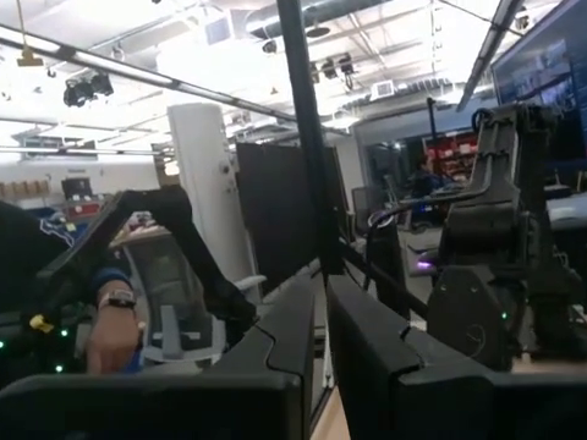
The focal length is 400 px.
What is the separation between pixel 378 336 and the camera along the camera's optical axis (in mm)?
73

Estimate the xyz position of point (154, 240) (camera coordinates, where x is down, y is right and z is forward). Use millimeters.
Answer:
(105, -726, 2049)

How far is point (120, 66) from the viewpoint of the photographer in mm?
3353

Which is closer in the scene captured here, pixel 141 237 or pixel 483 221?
pixel 483 221

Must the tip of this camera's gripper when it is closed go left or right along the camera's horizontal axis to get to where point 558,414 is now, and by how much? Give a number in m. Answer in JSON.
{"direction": "right", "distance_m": 0.017}

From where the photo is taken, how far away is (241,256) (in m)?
4.38

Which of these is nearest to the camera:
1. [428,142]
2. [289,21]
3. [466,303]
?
[466,303]

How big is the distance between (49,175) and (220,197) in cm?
186.8

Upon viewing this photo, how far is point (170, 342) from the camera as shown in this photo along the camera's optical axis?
192.2 centimetres

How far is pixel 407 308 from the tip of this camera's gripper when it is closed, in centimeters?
68.4

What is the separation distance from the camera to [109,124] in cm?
435.7

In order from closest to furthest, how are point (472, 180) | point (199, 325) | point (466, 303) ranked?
point (466, 303), point (472, 180), point (199, 325)

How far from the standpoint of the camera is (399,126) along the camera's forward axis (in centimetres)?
470.8

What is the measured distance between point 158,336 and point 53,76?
3335 mm

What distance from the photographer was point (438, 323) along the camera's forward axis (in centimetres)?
33.6

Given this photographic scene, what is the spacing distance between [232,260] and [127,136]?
6.022 feet

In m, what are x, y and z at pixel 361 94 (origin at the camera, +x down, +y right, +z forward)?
(-1.479, 0.797, 4.712)

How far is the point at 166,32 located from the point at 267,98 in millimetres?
1488

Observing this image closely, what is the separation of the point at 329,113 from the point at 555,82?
3.82 m

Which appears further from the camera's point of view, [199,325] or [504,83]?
[199,325]

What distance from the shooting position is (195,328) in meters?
1.93

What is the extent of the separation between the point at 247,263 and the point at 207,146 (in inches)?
54.03

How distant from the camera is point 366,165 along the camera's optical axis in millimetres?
4746

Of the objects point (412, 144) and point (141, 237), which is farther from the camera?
point (412, 144)

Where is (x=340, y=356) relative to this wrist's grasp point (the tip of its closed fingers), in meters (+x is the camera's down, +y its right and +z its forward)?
(0.013, 0.004, -0.016)

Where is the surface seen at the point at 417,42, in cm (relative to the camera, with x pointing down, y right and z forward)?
(-191.2, 133.0, 429.5)

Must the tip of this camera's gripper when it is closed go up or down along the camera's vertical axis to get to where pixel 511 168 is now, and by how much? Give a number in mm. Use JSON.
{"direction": "up", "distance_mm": 73}
